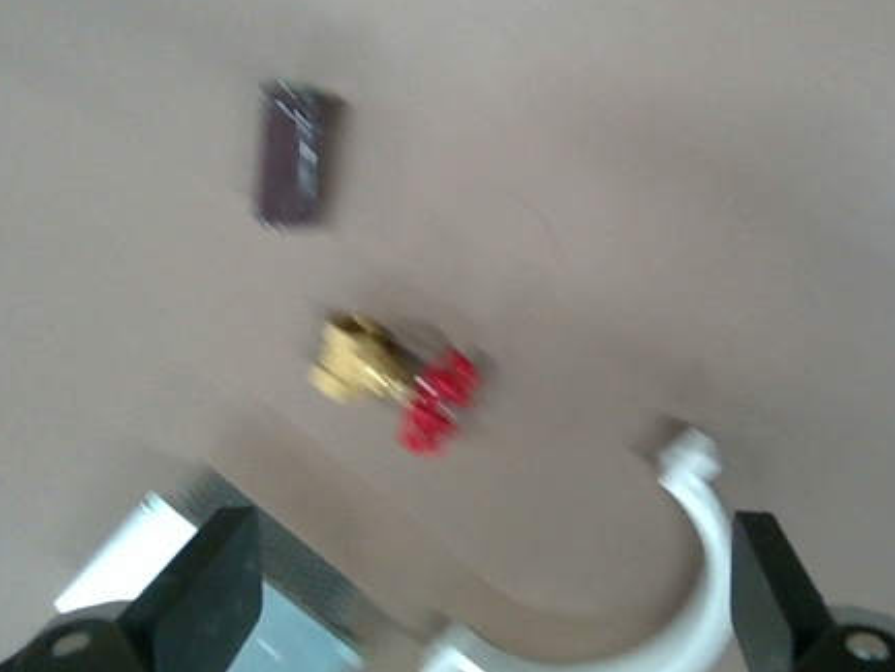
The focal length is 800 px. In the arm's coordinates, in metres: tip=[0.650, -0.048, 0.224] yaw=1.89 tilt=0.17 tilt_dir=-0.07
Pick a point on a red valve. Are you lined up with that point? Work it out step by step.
Red valve: pixel (397, 377)
Where the gripper would land: (553, 268)
Error right in the image ≈ -0.074 m
Error up in the image ≈ -0.048 m
Image right, in the arm's axes = (cos(yaw), sin(yaw)) = (cos(1.89), sin(1.89)) = (-0.314, 0.949)
Image up, in the arm's axes = (-sin(yaw), cos(yaw)) = (-0.949, -0.314)
Move = error right × image right + error up × image up = -0.074 × (-0.314, 0.949) + (-0.048) × (-0.949, -0.314) = (0.069, -0.055) m
Goal = tip + move = (0.650, -0.048) + (0.069, -0.055) = (0.719, -0.103) m
Length of the move = √(0.069² + (-0.055)²) = 0.088 m
Lined up (within 0.02 m)? 0.088 ≥ 0.02, so no
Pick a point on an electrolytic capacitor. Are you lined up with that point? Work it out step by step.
Electrolytic capacitor: pixel (296, 151)
Where the gripper would land: (553, 268)
Error right in the image ≈ -0.111 m
Error up in the image ≈ 0.059 m
Image right, in the arm's axes = (cos(yaw), sin(yaw)) = (cos(1.89), sin(1.89)) = (-0.314, 0.949)
Image up, in the arm's axes = (-sin(yaw), cos(yaw)) = (-0.949, -0.314)
Move = error right × image right + error up × image up = -0.111 × (-0.314, 0.949) + 0.059 × (-0.949, -0.314) = (-0.021, -0.124) m
Goal = tip + move = (0.650, -0.048) + (-0.021, -0.124) = (0.629, -0.172) m
Length of the move = √((-0.021)² + (-0.124)²) = 0.126 m
Lined up (within 0.02 m)? 0.126 ≥ 0.02, so no
